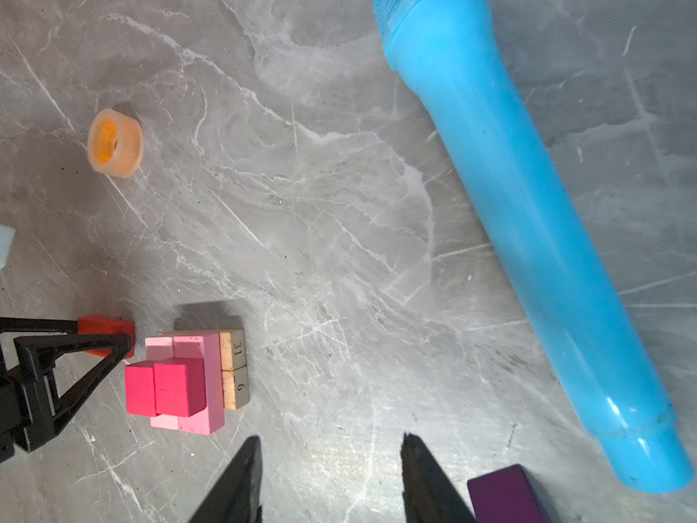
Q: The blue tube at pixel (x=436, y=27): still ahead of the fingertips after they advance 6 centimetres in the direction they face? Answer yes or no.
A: Yes
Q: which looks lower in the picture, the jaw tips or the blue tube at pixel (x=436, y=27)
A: The jaw tips
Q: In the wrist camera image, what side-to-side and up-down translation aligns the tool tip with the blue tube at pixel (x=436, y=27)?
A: 4.5 centimetres to the right and 11.2 centimetres up
